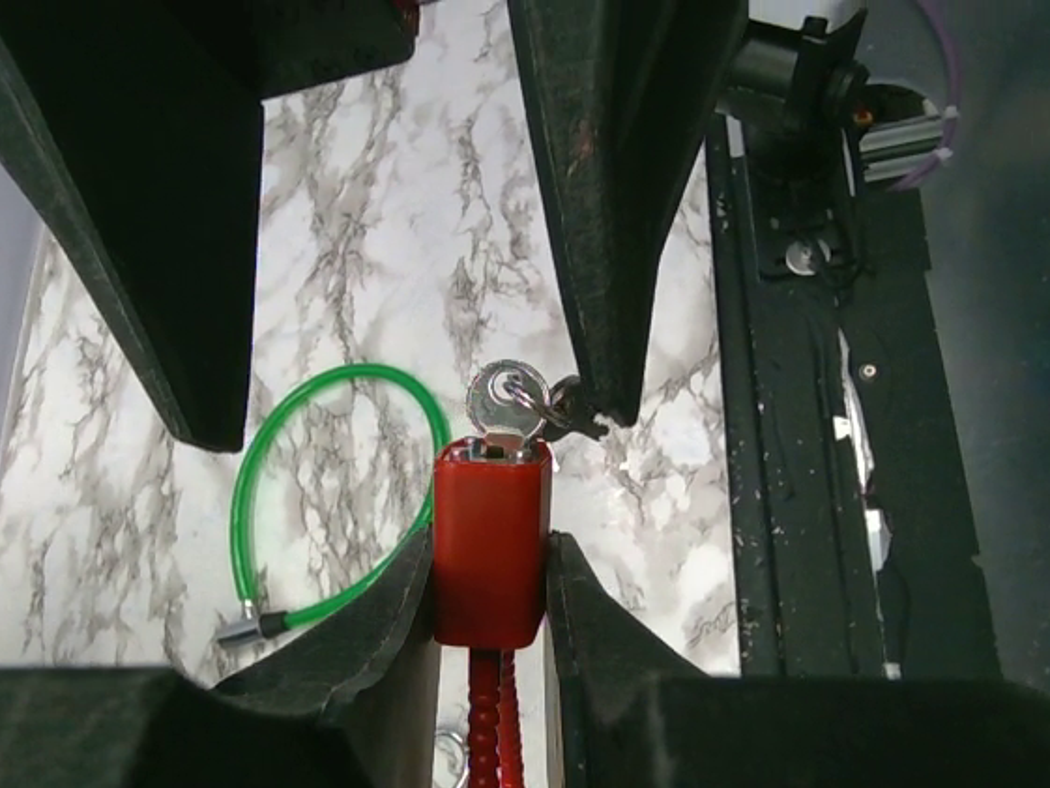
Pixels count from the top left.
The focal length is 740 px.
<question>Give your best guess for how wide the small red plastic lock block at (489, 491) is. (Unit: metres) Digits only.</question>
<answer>0.017</answer>
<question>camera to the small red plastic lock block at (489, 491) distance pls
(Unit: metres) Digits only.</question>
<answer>0.114</answer>
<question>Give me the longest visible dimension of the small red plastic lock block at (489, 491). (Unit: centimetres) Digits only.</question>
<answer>3.3</answer>
